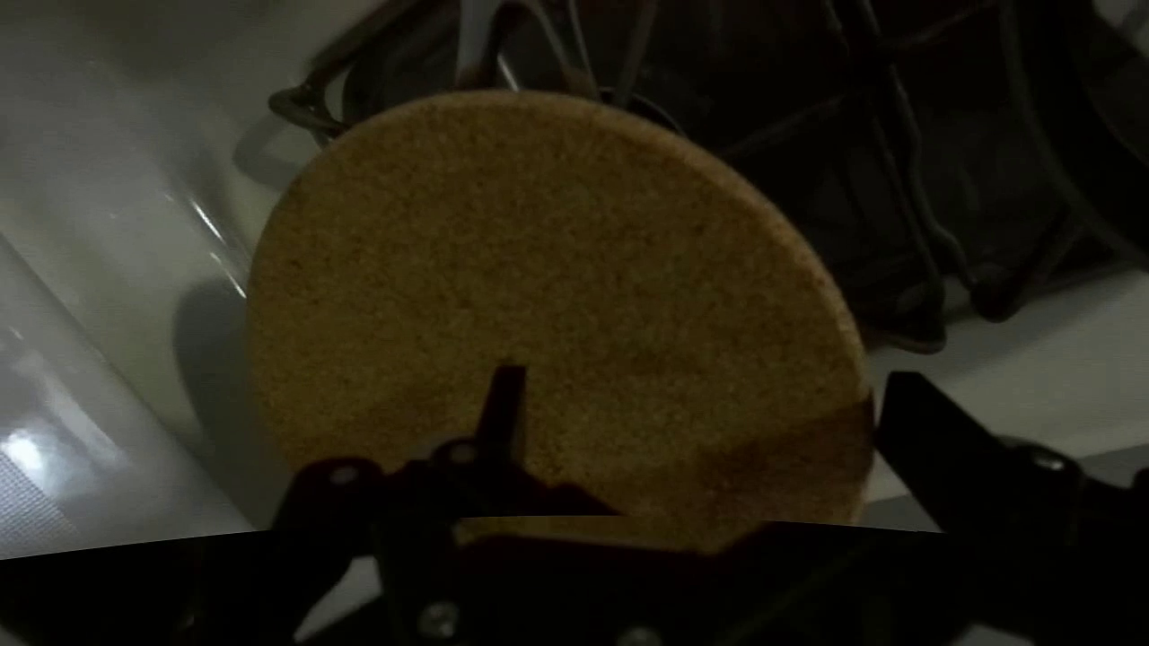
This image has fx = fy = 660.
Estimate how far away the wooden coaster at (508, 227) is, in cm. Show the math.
Real size ≈ 16.4 cm
Edges: (259, 245), (862, 368)
Size in pixels = √((862 − 259)² + (368 − 245)²) = 615 px
Distance from the camera = focal length × real size / size in pixels = 660 × 16.4 / 615 = 17.6 cm
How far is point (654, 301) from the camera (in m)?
0.160
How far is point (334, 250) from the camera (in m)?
0.182
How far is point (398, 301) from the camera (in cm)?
18.4
